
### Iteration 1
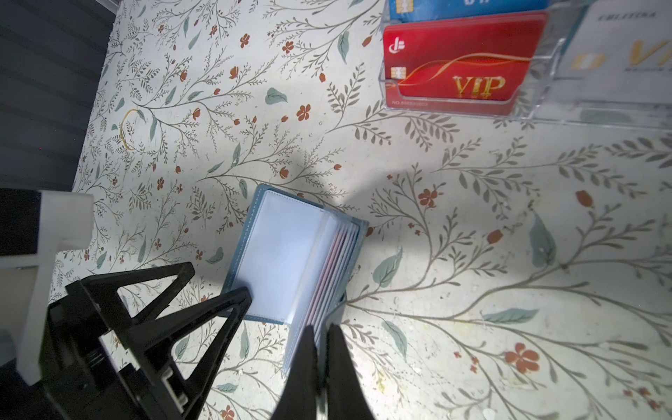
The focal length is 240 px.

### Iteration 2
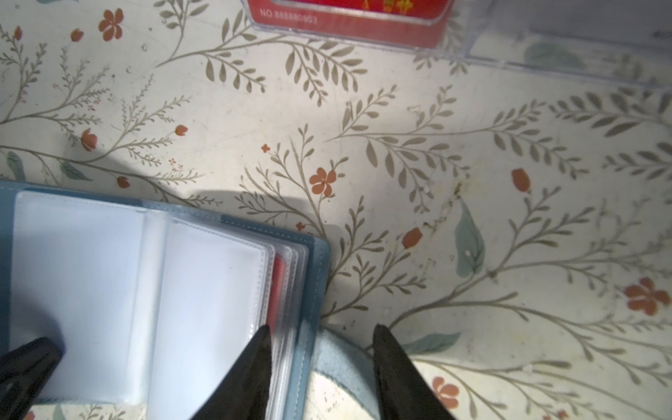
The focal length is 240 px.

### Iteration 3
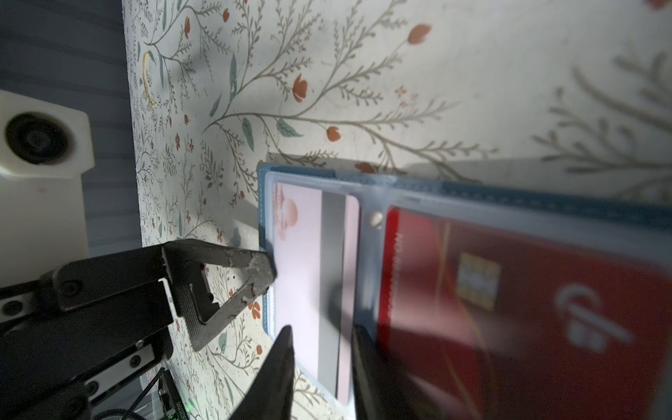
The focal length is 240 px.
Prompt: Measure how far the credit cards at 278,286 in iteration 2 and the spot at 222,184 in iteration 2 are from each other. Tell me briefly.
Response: Around 5.8 cm.

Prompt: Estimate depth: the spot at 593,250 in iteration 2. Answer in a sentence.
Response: That's 9.7 cm.

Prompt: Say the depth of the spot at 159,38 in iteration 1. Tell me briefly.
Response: Depth: 38.9 cm.

